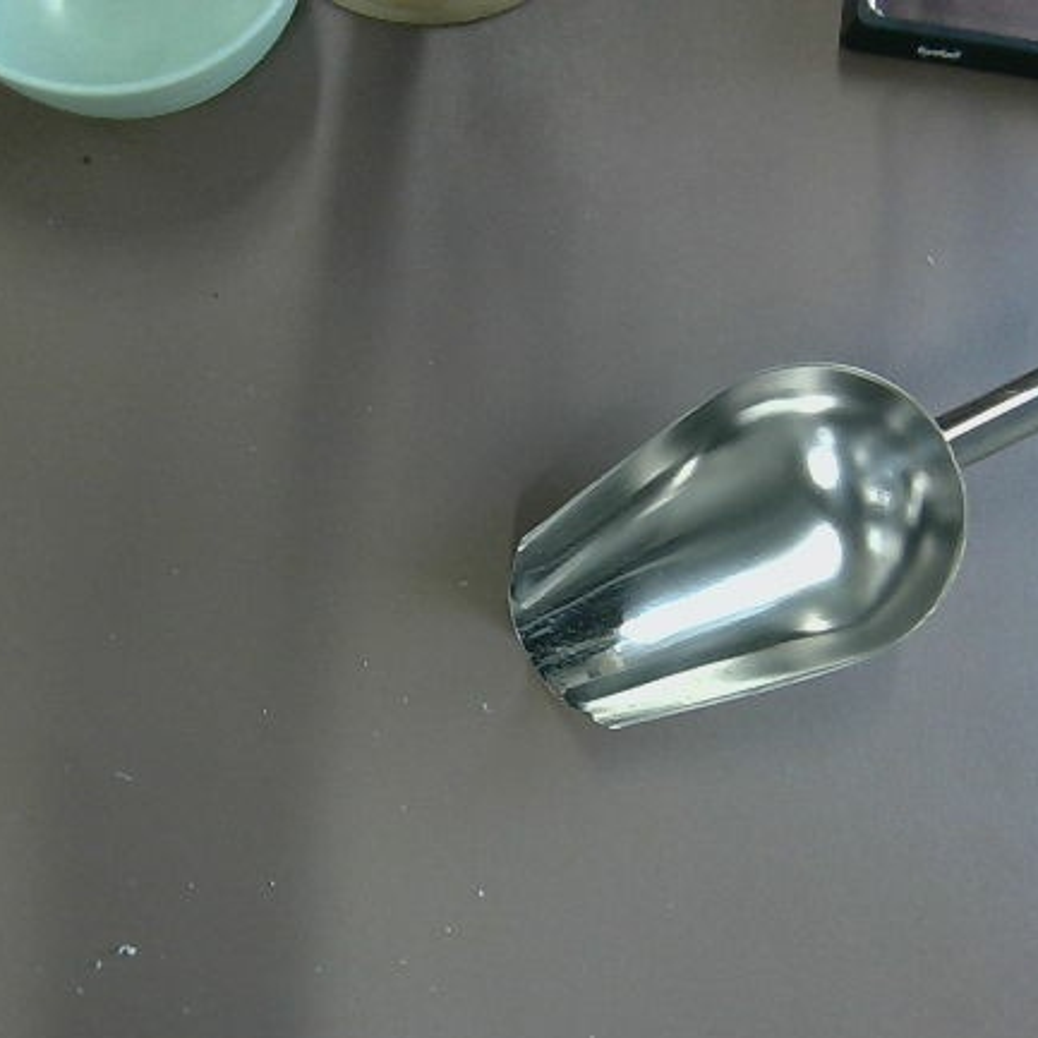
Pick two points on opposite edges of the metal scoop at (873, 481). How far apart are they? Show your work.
Physical size ≈ 8.5 cm
Edges: (801, 368), (944, 592)
Apparent size = √((944 − 801)² + (592 − 368)²) = 266 px
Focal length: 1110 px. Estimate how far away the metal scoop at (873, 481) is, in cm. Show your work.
Distance = focal length × physical size ÷ apparent size = 1110 × 8.5 ÷ 266 = 35.5 cm
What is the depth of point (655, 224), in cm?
39.2
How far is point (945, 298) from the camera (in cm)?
39.5
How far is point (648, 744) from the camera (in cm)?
38.0
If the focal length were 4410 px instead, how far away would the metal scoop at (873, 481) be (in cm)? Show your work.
Distance = focal length × physical size ÷ apparent size = 4410 × 8.5 ÷ 266 = 140.9 cm
